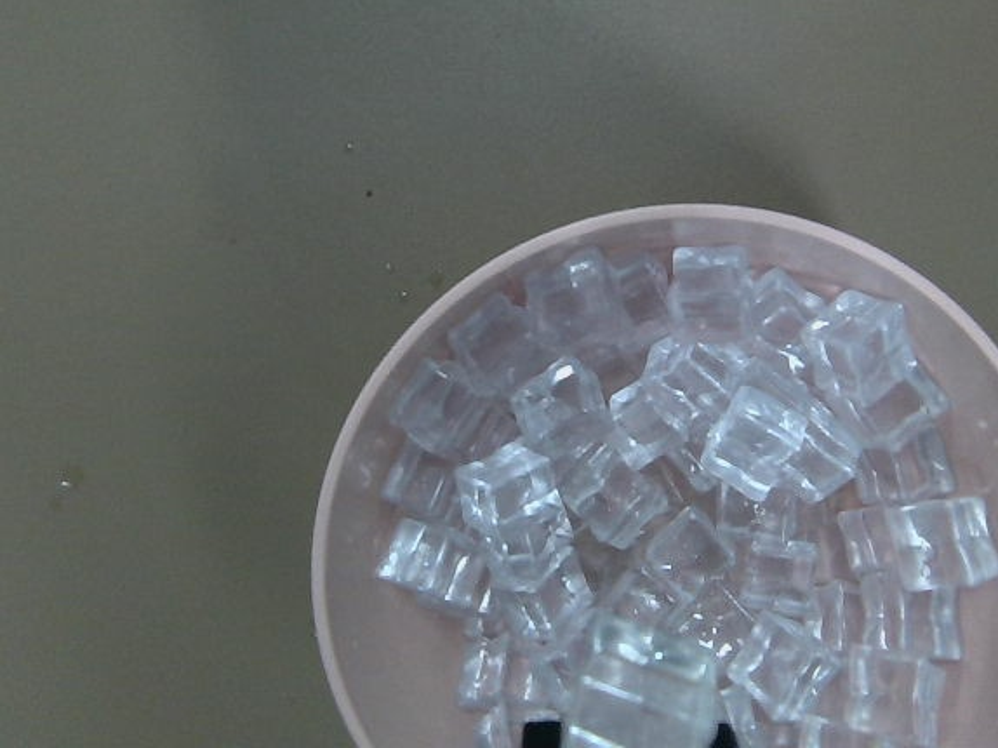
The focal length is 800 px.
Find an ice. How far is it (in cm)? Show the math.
Location: (941, 538)
Endpoints: (897, 554), (990, 535)
Span in the image = sqrt((990 - 897)^2 + (554 - 535)^2) = 95 px
Actual span: about 2.7 cm
Depth = focal length * actual span / span in the image = 800 * 2.7 / 95 = 22.7 cm
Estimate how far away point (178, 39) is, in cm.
29.5
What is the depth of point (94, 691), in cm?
32.3
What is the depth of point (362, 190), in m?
0.299
